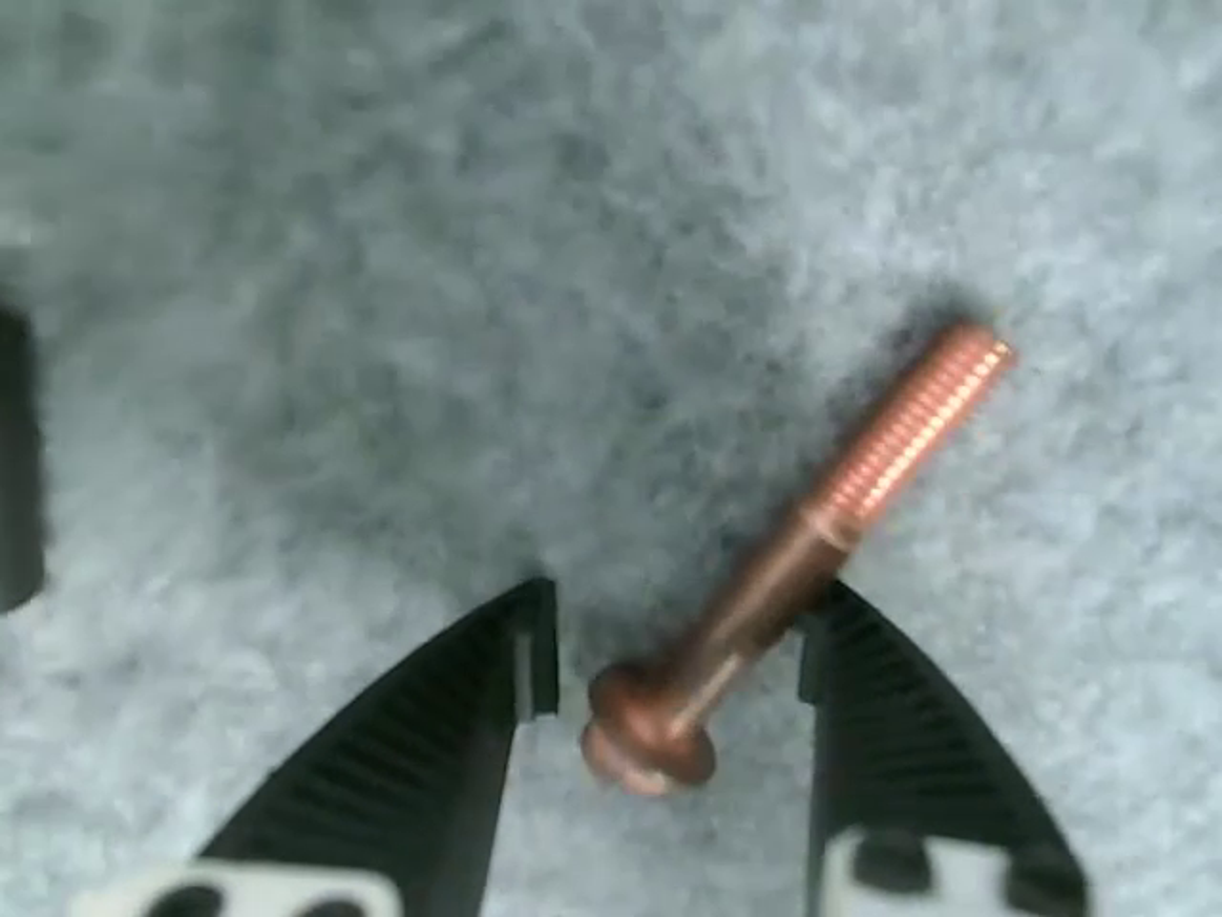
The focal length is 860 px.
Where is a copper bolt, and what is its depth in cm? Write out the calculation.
Pixel: (812, 545)
Edges: (614, 781), (943, 332)
Size in the image = √((943 − 614)² + (781 − 332)²) = 557 px
Physical size ≈ 7.5 cm
Distance = focal length × physical size ÷ size in the image = 860 × 7.5 ÷ 557 = 11.6 cm
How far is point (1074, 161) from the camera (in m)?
0.097
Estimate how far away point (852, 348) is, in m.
0.106
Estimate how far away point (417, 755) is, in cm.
9.3
